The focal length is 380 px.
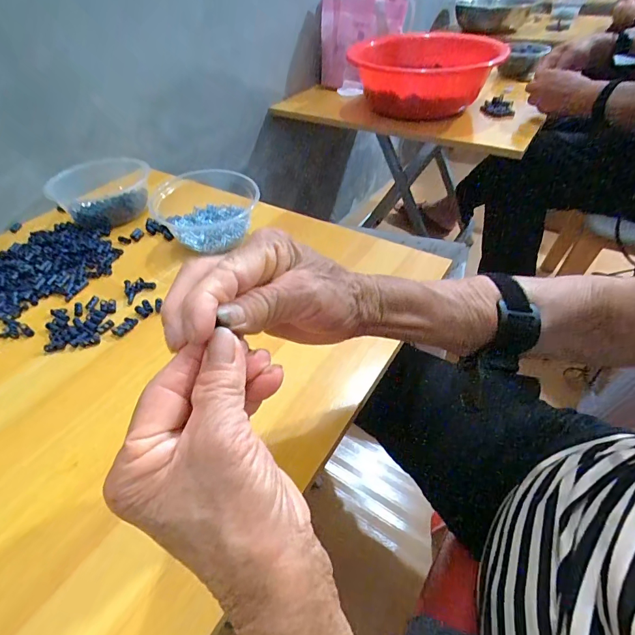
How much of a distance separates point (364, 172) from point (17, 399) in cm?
130.0

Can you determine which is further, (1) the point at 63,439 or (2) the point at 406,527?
(2) the point at 406,527

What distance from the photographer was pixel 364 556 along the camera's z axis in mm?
681

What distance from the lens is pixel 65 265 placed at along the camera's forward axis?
48.9cm

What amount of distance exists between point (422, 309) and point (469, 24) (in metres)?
1.835

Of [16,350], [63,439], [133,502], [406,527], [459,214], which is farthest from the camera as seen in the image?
[459,214]

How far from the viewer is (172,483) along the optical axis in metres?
0.154

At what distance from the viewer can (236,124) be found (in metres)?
1.062

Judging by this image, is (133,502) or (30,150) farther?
(30,150)

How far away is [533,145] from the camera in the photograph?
0.764 meters

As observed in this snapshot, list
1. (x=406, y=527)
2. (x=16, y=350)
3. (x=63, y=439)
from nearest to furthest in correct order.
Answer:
(x=63, y=439) → (x=16, y=350) → (x=406, y=527)

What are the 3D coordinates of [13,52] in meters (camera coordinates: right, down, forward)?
(-0.433, -0.377, 0.540)

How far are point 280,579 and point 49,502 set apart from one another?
9.41 inches

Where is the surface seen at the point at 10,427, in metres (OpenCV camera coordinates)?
(-0.270, 0.097, 0.333)

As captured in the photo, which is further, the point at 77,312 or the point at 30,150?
the point at 30,150

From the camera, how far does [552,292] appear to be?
0.296 meters

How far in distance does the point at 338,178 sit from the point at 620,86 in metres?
0.915

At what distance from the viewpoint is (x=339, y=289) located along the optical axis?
0.772 ft

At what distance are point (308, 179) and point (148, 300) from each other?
111.2cm

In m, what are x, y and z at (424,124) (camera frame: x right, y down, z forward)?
(0.231, -0.416, 0.815)

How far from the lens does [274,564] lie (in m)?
0.146

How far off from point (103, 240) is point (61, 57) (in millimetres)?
329

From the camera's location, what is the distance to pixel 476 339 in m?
0.288
